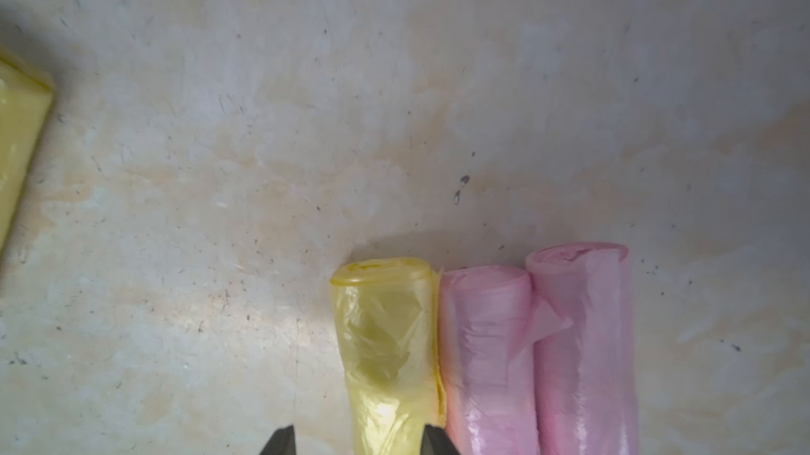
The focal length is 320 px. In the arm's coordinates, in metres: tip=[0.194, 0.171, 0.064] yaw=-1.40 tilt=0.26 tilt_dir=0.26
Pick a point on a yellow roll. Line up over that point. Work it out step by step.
Yellow roll: at (386, 379)
Where the gripper would land: (365, 378)
Error right in the image ≈ 0.008 m
Error up in the image ≈ 0.000 m
Image right, in the arm's axes = (cos(yaw), sin(yaw)) = (cos(-1.40), sin(-1.40)) = (0.170, -0.985)
Image up, in the arm's axes = (-sin(yaw), cos(yaw)) = (0.985, 0.170)
Move = error right * image right + error up * image up = 0.008 * (0.170, -0.985) + 0.000 * (0.985, 0.170) = (0.001, -0.008) m
Goal = tip + move = (0.194, 0.171) + (0.001, -0.008) = (0.195, 0.163) m
Distance to move = sqrt(0.001^2 + (-0.008)^2) = 0.008 m
Lined up before moving (within 0.02 m)? 0.008 < 0.02, so yes
